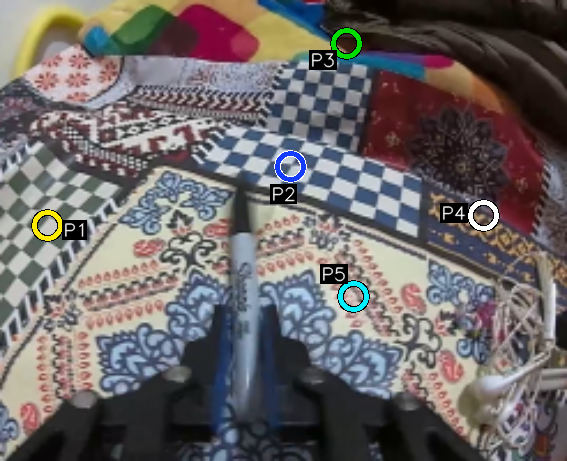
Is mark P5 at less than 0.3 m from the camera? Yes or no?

yes

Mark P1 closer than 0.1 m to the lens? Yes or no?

no

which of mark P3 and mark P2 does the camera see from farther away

mark P3

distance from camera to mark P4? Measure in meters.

approx. 0.187 m

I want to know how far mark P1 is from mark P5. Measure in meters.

approx. 0.181 m

